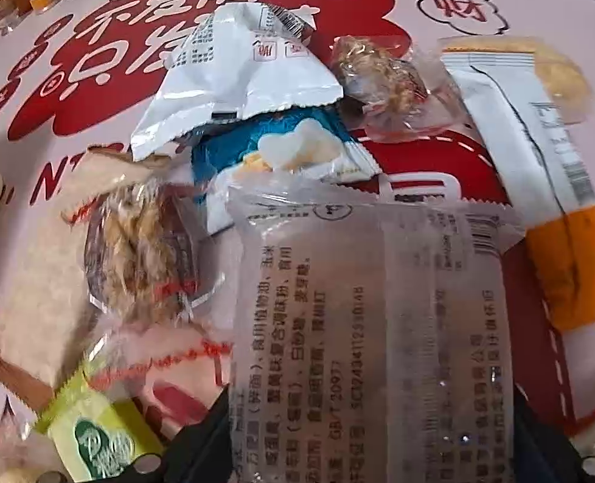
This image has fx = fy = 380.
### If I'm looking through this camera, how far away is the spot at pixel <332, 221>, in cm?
Approx. 10.2 cm.

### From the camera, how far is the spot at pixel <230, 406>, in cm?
Approx. 8.7 cm.

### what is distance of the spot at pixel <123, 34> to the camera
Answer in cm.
Approx. 27.4 cm.

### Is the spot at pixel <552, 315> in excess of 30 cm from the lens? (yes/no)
No.

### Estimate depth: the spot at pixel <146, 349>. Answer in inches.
Approx. 5.4 in.

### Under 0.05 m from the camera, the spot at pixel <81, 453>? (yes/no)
No.

